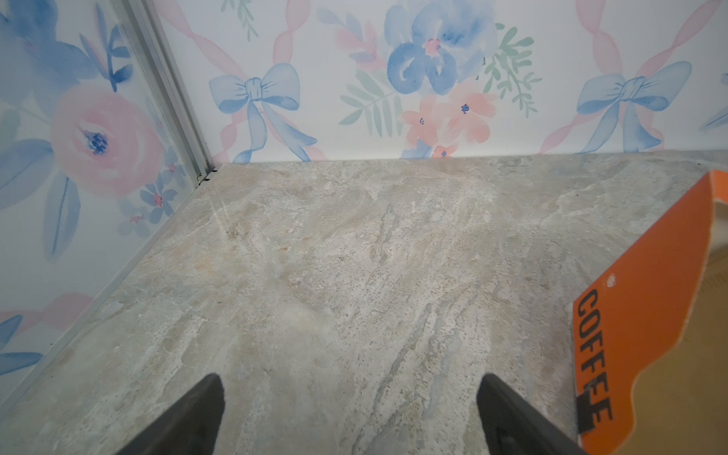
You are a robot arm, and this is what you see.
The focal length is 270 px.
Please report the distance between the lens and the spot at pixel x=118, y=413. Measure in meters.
About 0.167 meters.

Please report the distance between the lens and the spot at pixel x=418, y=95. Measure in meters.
About 0.426 meters.

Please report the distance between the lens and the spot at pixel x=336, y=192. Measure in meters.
About 0.369 meters.

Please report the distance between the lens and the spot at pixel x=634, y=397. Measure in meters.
About 0.129 meters.

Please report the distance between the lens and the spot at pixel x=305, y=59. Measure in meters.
About 0.398 meters.

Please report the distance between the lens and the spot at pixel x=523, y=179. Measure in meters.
About 0.380 meters.

